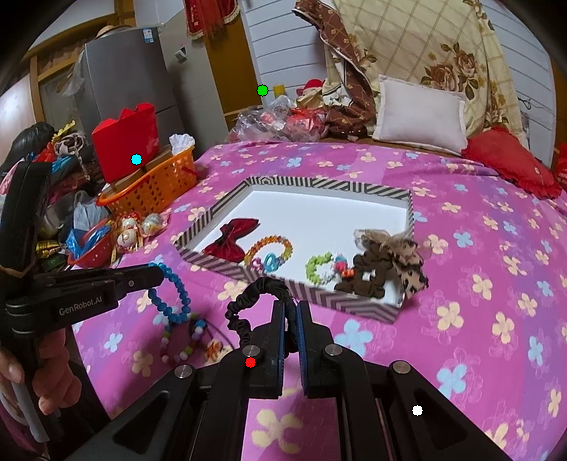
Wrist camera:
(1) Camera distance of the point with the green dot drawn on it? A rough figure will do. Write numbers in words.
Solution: one thousand fifty-three millimetres
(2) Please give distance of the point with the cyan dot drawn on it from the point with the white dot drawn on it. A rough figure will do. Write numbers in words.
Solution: six hundred forty-eight millimetres
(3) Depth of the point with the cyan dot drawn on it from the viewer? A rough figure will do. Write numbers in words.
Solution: four hundred thirty-six millimetres
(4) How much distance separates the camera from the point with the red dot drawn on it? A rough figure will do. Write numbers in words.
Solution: sixty-seven millimetres
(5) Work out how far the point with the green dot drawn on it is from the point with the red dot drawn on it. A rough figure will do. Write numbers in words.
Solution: one thousand four hundred sixteen millimetres
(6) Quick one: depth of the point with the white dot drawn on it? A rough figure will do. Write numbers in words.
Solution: forty millimetres
